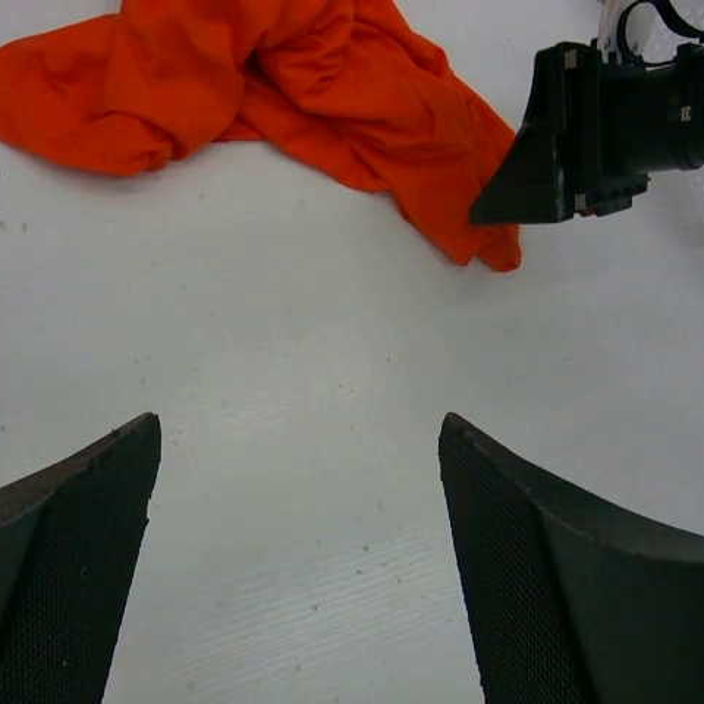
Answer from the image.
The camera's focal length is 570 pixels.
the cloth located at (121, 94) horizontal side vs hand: left
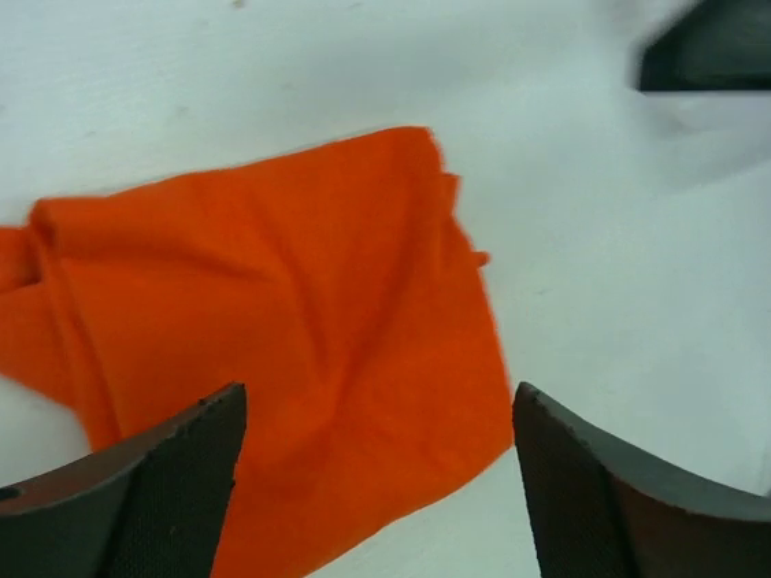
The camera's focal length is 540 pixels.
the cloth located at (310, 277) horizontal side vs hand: left
